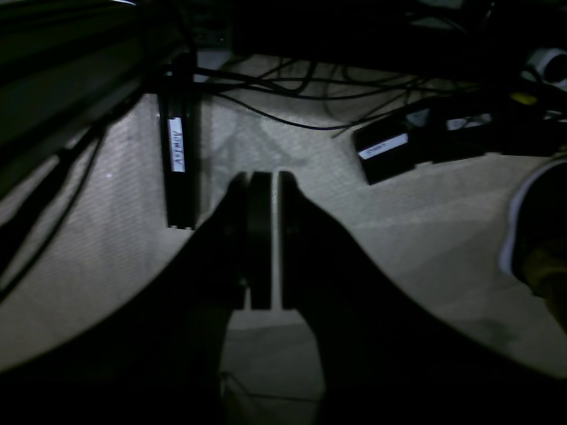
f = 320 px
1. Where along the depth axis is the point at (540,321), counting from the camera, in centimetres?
82.7 centimeters.
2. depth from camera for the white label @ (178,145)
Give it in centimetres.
52.9 centimeters.
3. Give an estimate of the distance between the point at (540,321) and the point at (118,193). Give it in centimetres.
106.2 centimeters.
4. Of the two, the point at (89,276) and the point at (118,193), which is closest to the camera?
The point at (118,193).
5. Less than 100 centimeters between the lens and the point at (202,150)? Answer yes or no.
Yes.
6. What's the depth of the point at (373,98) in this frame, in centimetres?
53.1 centimeters.
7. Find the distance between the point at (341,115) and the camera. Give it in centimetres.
54.5 centimeters.
